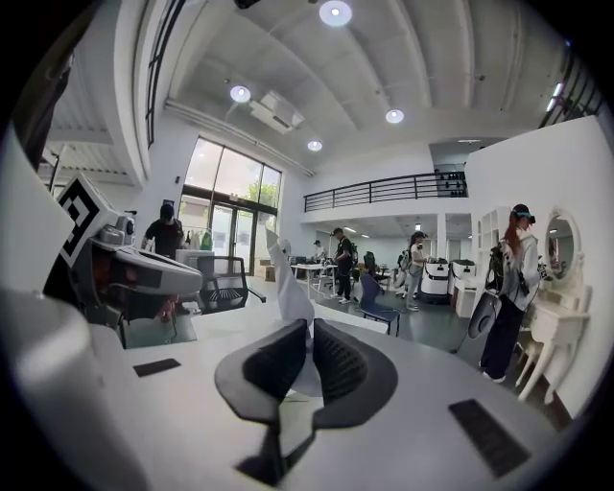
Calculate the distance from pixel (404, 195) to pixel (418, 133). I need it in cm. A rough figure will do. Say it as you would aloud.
two hundred sixty-eight centimetres
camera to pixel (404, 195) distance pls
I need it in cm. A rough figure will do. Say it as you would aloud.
four hundred forty-nine centimetres
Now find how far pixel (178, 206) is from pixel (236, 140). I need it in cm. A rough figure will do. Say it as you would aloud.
three hundred thirty-one centimetres
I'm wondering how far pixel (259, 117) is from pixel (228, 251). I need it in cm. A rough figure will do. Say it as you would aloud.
five hundred twenty centimetres
